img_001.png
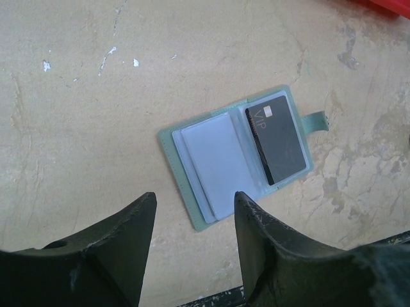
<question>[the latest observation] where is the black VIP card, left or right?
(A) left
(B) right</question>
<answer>B</answer>
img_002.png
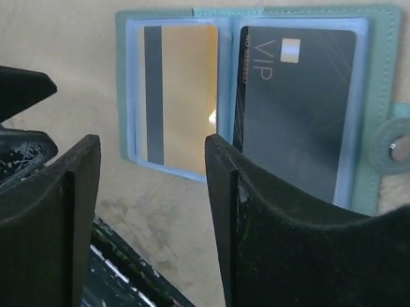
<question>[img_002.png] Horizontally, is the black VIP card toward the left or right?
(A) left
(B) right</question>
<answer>B</answer>
